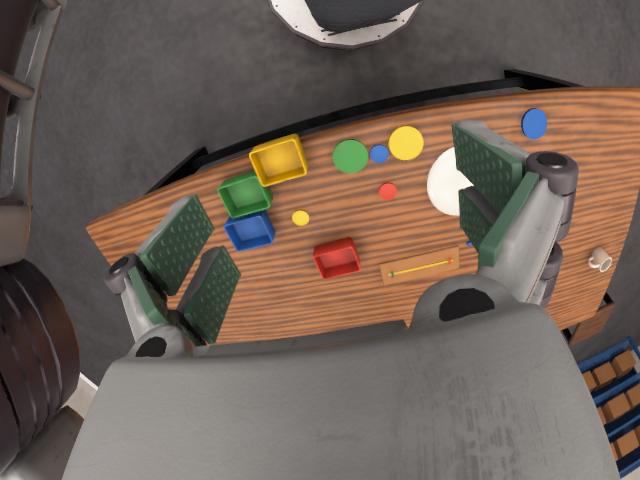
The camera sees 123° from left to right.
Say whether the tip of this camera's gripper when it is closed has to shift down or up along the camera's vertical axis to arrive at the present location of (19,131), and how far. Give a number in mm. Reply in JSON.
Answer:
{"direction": "up", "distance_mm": 48}

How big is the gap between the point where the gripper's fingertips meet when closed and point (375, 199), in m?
0.55

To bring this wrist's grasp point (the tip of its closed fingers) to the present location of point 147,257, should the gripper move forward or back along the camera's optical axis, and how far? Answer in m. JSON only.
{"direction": "back", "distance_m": 0.038}

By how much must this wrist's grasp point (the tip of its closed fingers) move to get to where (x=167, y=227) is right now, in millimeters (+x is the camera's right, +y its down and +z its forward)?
(-63, 9, -25)

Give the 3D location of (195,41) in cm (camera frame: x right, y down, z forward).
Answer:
(-58.0, -92.5, 108.6)

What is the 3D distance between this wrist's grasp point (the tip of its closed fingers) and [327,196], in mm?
539

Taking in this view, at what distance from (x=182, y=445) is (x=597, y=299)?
146.2cm

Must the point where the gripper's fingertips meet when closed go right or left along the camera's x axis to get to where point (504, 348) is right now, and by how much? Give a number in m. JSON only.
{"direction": "right", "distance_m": 0.017}

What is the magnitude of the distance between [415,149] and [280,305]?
0.58m

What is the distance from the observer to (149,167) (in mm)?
1466

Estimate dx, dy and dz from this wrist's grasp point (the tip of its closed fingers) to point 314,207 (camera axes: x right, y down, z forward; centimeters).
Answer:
(-1.8, -6.0, 55.0)

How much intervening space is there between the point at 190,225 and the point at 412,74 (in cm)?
136.6

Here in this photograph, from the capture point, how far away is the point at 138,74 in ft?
3.80

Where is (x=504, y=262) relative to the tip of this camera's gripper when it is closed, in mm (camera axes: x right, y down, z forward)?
(28, 18, -82)

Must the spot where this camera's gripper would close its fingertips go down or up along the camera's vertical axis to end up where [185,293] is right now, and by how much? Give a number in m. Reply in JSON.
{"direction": "down", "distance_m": 0.037}

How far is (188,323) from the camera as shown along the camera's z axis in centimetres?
11.0

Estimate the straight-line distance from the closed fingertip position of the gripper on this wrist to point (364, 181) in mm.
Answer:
527

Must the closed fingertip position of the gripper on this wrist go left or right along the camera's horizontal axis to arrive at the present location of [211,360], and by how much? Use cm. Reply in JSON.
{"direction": "left", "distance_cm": 2.2}

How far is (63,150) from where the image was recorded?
1377 millimetres

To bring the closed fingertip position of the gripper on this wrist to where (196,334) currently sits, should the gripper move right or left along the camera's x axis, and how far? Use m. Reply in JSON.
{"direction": "left", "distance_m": 0.056}
